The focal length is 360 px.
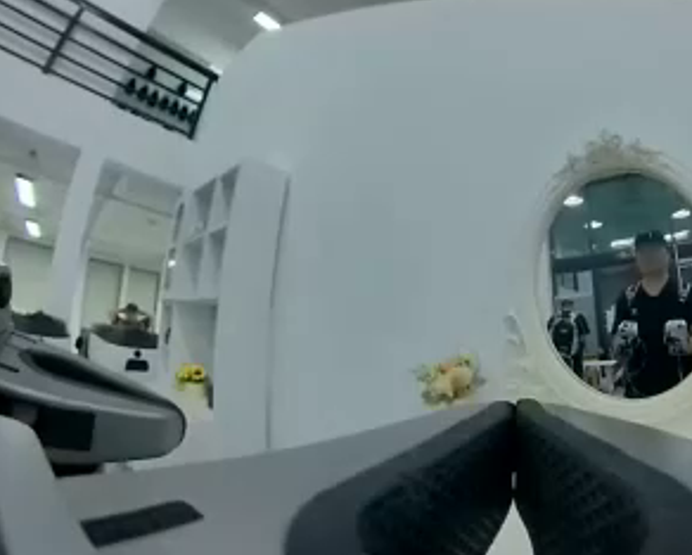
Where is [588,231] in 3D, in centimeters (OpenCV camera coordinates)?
(61.0, -10.9, 77.2)

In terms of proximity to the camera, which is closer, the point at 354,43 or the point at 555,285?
the point at 555,285

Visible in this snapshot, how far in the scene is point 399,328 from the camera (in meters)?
1.22

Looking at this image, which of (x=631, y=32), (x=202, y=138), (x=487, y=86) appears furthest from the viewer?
(x=202, y=138)

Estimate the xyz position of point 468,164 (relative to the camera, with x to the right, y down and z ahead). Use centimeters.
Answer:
(37.6, -36.5, 108.5)

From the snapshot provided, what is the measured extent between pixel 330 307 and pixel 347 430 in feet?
1.55

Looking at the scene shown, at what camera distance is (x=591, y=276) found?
761 mm

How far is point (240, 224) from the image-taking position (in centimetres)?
184.7

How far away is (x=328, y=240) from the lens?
1.61 m

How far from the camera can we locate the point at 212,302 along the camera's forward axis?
1.90 metres

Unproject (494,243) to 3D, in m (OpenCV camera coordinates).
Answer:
(0.414, -0.094, 0.970)

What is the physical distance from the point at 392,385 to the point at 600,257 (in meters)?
0.78

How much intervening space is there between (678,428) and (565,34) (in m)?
1.23

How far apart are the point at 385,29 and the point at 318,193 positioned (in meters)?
0.92

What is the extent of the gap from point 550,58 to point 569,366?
97.4 cm

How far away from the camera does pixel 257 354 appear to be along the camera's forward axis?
6.073 ft

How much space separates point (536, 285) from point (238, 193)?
1490 millimetres

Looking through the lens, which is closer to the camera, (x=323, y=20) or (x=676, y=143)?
(x=676, y=143)

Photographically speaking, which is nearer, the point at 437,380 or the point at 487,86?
the point at 437,380

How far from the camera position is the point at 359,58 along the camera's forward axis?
5.787 feet

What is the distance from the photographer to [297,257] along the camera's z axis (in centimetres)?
178.2

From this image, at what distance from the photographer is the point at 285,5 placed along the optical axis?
204.38 inches

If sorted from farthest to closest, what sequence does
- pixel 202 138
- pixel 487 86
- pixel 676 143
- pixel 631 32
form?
1. pixel 202 138
2. pixel 487 86
3. pixel 631 32
4. pixel 676 143
